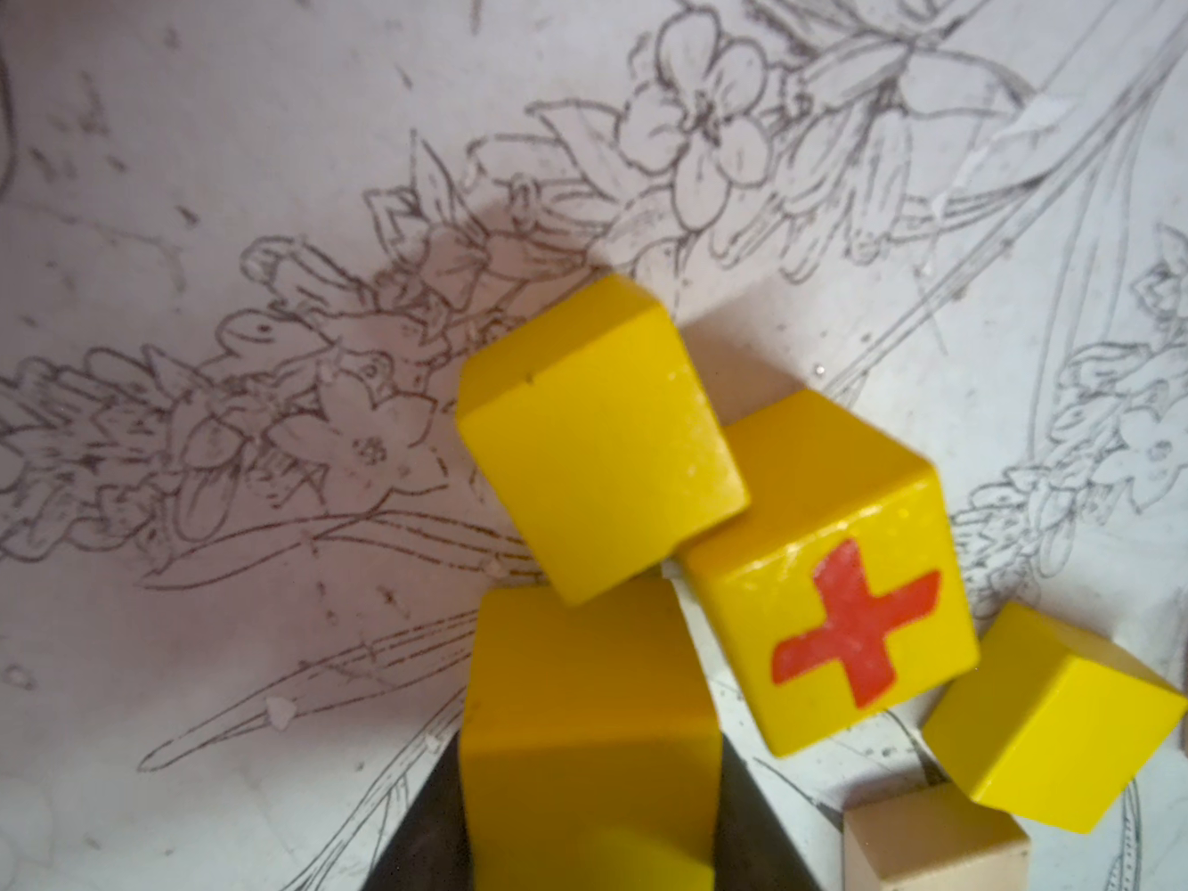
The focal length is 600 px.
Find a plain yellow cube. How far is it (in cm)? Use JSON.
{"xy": [586, 824], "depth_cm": 7.3}
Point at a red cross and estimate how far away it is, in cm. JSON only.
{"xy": [832, 584], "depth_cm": 6.8}
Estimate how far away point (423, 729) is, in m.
0.102
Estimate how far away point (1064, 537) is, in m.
0.108
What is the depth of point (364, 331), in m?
0.081
